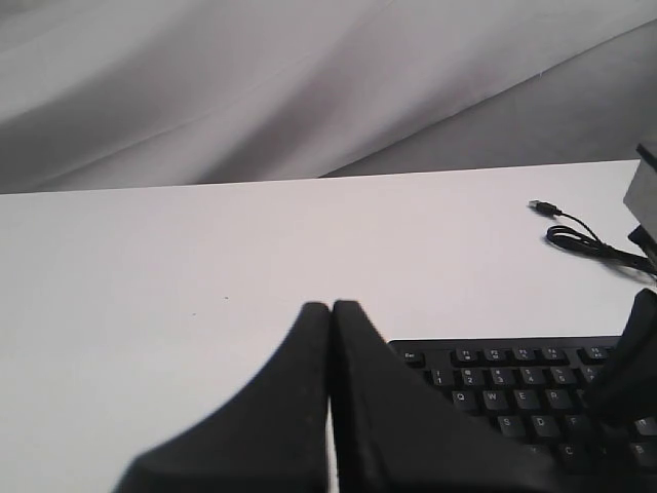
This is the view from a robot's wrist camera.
Query: am i right that pixel (x=410, y=53) is further from camera than the keyboard at (x=513, y=385)
True or false?
Result: true
Query: What's the range from the camera to pixel (x=36, y=276) (inches)?
Result: 19.4 inches
Query: need distance the keyboard at (x=513, y=385) to pixel (x=115, y=226)
Answer in inches.
Result: 17.1 inches
Query: What depth would a depth sensor at the camera report for pixel (x=115, y=226) (inches)?
Result: 22.1 inches
Query: what is distance between pixel (x=267, y=234) and pixel (x=527, y=251)
Answer in inches.
Result: 10.2 inches
Query: Kindly provide the distance between pixel (x=353, y=135) and pixel (x=410, y=53). Answer in inches.
Result: 5.8 inches
Query: which is nearer, pixel (x=267, y=234) or pixel (x=353, y=135)
Result: pixel (x=267, y=234)
Query: Camera distance of pixel (x=576, y=252) (inches)?
Result: 18.8 inches
